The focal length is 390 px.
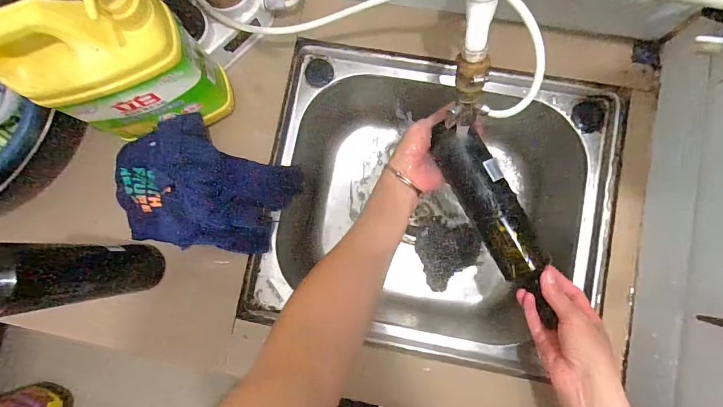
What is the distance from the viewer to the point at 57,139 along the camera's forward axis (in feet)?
1.703

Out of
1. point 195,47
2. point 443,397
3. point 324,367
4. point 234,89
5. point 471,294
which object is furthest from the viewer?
point 471,294

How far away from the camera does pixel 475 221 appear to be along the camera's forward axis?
47.5 cm

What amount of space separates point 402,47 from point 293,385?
430mm

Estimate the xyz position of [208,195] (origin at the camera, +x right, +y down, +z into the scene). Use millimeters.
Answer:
(-190, -10, 487)

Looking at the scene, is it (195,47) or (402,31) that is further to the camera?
(402,31)

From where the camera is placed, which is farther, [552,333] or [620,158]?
[620,158]

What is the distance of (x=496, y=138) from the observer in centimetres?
67.1

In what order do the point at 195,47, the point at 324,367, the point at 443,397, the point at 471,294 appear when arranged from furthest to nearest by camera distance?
the point at 471,294, the point at 443,397, the point at 195,47, the point at 324,367

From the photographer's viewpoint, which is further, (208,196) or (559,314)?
(208,196)

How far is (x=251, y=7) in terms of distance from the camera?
18.84 inches

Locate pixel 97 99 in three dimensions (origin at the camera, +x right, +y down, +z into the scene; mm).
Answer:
(-249, -98, 368)

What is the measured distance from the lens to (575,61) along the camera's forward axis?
50.5 cm

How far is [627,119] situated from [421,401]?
426 mm

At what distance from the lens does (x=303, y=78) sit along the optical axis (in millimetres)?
536

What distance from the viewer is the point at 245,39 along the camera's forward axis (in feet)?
1.650

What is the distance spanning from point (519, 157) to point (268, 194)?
1.355 feet

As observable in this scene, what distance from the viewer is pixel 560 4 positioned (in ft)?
1.580

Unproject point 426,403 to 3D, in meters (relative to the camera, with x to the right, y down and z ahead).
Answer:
(0.076, 0.233, 0.454)

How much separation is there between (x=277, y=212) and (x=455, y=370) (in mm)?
302

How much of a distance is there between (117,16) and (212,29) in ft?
0.571

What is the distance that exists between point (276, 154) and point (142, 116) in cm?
16.0

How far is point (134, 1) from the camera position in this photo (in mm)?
311
